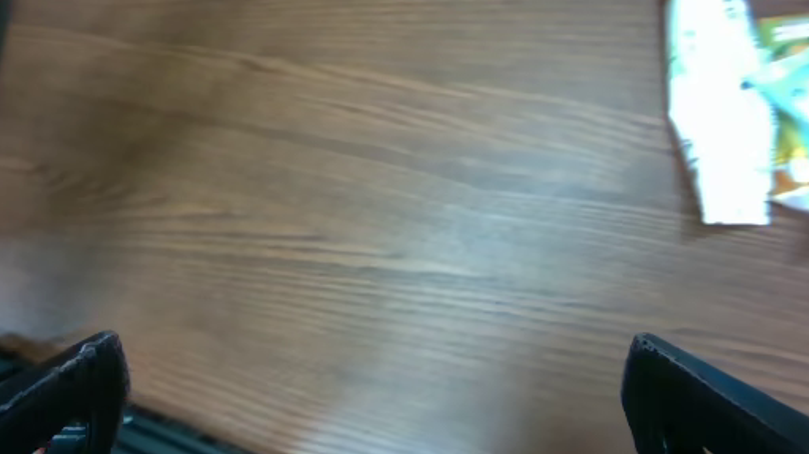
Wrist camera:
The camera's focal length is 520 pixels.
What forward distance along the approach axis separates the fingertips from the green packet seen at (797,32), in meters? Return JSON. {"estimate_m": 0.307}
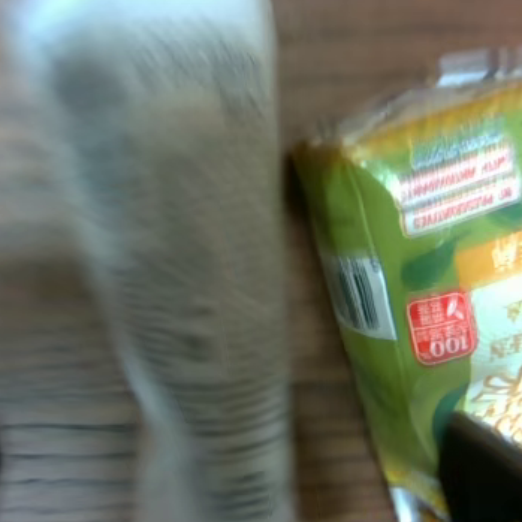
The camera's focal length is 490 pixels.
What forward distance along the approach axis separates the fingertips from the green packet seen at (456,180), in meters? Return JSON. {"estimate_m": 0.027}
